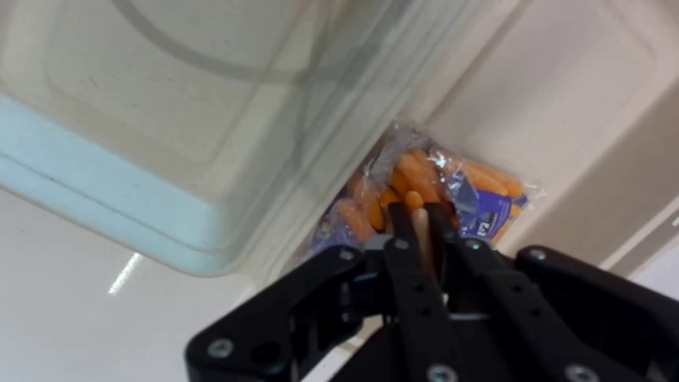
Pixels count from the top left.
Query: Figure out whether the spot at pixel [286, 356] or the spot at pixel [642, 145] is nearer the camera.
Result: spot at pixel [286, 356]
Query: Which one is closer up, the beige clamshell container located at [572, 106] or the spot at pixel [386, 364]?
Result: spot at pixel [386, 364]
Query: The spot at pixel [480, 79]: more than 0.1 metres from the lens or not? Return a boolean.
Result: true
Query: How far apart, point to point, are the spot at pixel [386, 364] and the beige clamshell container located at [572, 106]? I need it in m. Digits only.
Result: 0.171
Query: Work out whether the spot at pixel [290, 324] or the blue-purple label located at [491, 213] is the more distant one.
Result: blue-purple label located at [491, 213]
